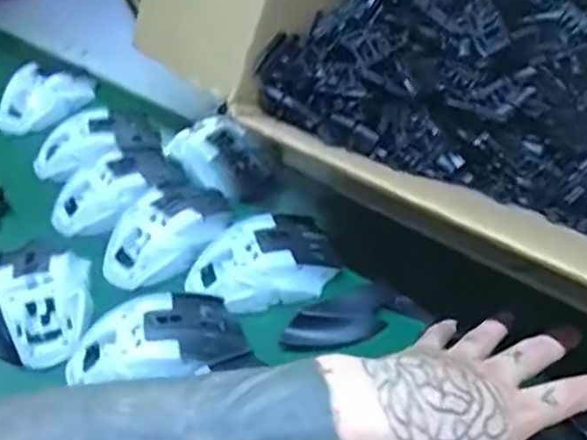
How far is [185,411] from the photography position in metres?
0.300

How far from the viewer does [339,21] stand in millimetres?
478

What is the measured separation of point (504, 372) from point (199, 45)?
454 mm

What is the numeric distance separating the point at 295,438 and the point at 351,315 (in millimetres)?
171

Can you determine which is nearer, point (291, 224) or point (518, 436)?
point (518, 436)

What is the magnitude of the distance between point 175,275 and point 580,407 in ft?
0.955

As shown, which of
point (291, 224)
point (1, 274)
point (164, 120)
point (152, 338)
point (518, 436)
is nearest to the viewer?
point (518, 436)

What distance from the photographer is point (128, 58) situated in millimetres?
770

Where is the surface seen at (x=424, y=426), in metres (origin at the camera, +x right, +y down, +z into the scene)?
(0.061, 0.097, 0.312)

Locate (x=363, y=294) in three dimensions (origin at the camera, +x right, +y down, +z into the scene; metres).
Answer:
(0.050, 0.053, 0.471)

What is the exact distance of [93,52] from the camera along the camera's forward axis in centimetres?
77.4

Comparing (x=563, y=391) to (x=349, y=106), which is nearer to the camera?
(x=563, y=391)

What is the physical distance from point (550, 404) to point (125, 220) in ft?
1.079

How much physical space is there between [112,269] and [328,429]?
26.2 centimetres

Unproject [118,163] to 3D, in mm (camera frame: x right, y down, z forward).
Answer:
(-152, -49, 569)

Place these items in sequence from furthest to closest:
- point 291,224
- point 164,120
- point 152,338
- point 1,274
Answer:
point 164,120, point 291,224, point 1,274, point 152,338

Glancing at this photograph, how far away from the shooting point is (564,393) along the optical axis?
35.7 centimetres

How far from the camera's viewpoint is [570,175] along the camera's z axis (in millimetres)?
462

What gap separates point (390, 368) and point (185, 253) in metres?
0.226

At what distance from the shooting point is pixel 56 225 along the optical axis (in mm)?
557

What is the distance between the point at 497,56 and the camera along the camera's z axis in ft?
1.570

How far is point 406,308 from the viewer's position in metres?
0.471
